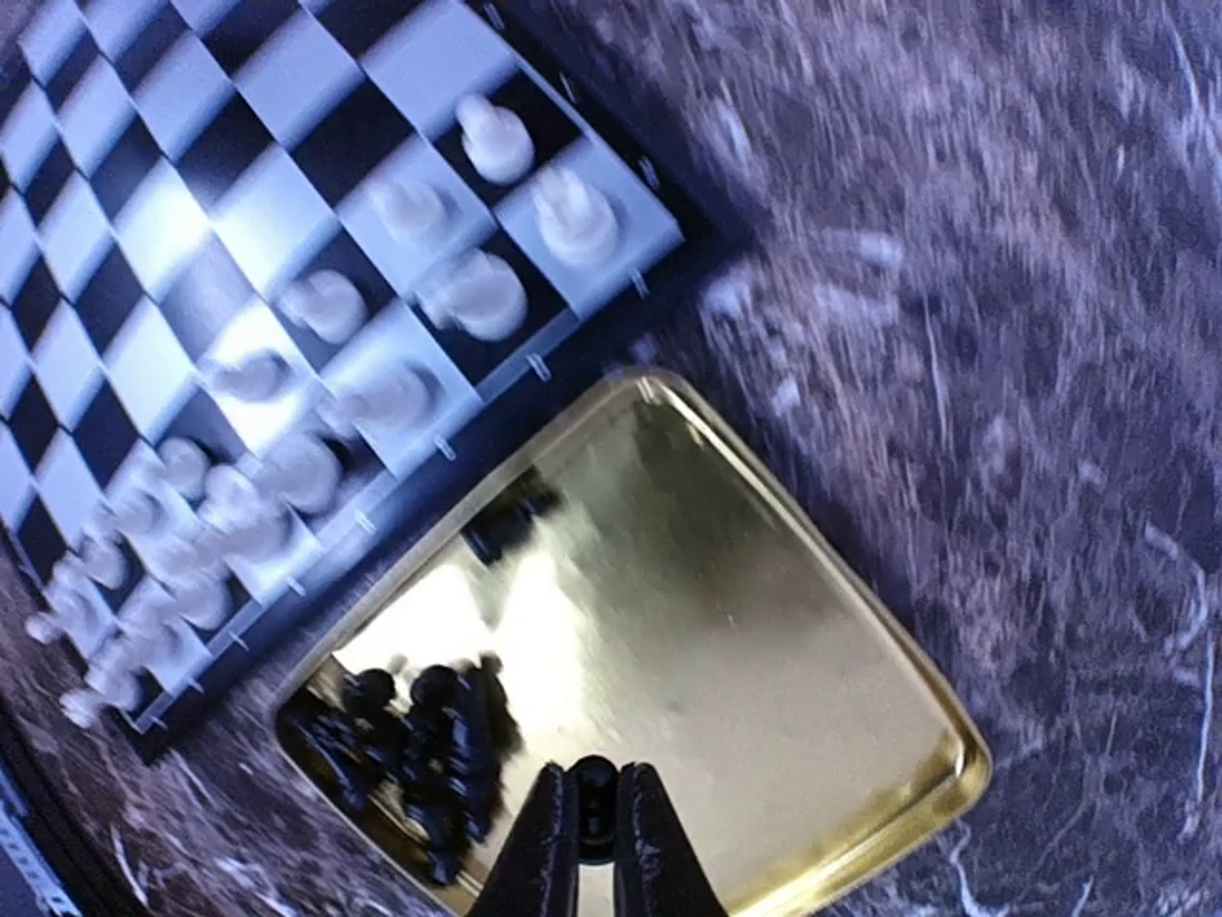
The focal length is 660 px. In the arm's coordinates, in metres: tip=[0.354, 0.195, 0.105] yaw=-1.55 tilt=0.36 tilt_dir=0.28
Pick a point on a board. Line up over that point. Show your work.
Board: at (201, 151)
Spot straight below the gripper: (595, 792)
Gap right in the image ≈ -0.126 m
Gap up in the image ≈ 0.140 m
Image right, in the arm's axes = (cos(yaw), sin(yaw)) = (cos(-1.55), sin(-1.55)) = (0.021, -1.000)
Image up, in the arm's axes = (-sin(yaw), cos(yaw)) = (1.000, 0.021)
Move = gap right · image right + gap up · image up = -0.126 · (0.021, -1.000) + 0.140 · (1.000, 0.021) = (0.137, 0.129) m
New position = tip + move = (0.354, 0.195) + (0.137, 0.129) = (0.491, 0.324) m
Distance to move = √(0.137² + 0.129²) = 0.188 m
Lined up already (within 0.02 m)? 0.188 ≥ 0.02, so no
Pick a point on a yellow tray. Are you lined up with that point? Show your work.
Yellow tray: at (676, 625)
Spot straight below the gripper: (595, 792)
Gap right in the image ≈ 0.015 m
Gap up in the image ≈ -0.003 m
Image right, in the arm's axes = (cos(yaw), sin(yaw)) = (cos(-1.55), sin(-1.55)) = (0.021, -1.000)
Image up, in the arm's axes = (-sin(yaw), cos(yaw)) = (1.000, 0.021)
Move = gap right · image right + gap up · image up = 0.015 · (0.021, -1.000) + (-0.003) · (1.000, 0.021) = (-0.003, -0.015) m
New position = tip + move = (0.354, 0.195) + (-0.003, -0.015) = (0.351, 0.180) m
Distance to move = √((-0.003)² + (-0.015)²) = 0.015 m
Lined up (within 0.02 m)? 0.015 < 0.02, so yes
